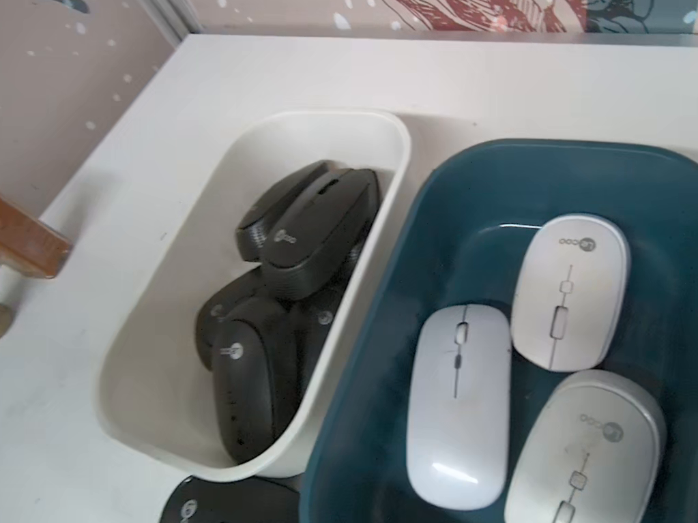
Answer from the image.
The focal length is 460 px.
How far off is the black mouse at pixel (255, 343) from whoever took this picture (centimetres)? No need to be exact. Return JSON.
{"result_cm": 27}

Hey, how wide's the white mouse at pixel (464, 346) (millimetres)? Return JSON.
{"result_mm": 55}

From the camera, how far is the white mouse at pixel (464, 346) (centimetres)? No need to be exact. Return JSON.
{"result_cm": 27}

